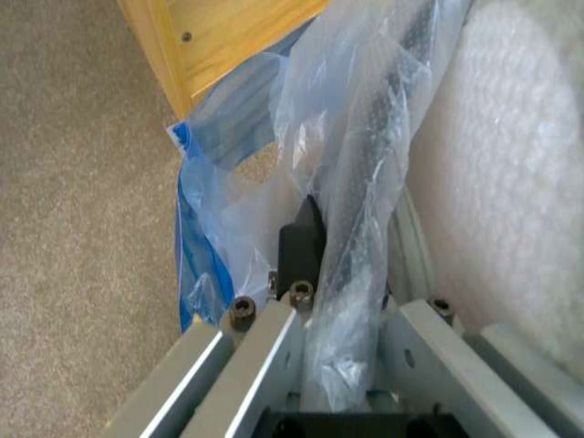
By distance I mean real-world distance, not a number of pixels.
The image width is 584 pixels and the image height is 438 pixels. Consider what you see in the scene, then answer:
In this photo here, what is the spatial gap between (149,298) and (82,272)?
0.097 meters

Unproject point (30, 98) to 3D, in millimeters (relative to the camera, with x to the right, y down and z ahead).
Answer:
(-403, -144, 455)

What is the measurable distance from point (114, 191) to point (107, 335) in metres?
0.153

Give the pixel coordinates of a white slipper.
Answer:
(505, 152)

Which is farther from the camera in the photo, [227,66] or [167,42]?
[227,66]

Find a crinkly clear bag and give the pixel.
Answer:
(365,152)

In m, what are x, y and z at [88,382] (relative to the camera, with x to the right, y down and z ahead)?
(-0.256, 0.152, 0.372)

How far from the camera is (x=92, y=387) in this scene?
1.216 feet

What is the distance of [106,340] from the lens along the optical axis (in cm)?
38.5

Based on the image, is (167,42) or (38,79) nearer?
(167,42)

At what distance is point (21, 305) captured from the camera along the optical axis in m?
0.385

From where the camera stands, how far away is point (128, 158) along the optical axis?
448 mm

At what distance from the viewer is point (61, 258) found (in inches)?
15.88

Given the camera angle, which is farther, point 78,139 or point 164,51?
point 78,139

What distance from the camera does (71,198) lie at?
1.393 ft

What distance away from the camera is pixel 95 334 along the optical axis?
1.265ft

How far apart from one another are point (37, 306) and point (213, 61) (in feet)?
1.101

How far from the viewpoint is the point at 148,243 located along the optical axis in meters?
0.420

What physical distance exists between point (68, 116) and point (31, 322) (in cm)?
23.2
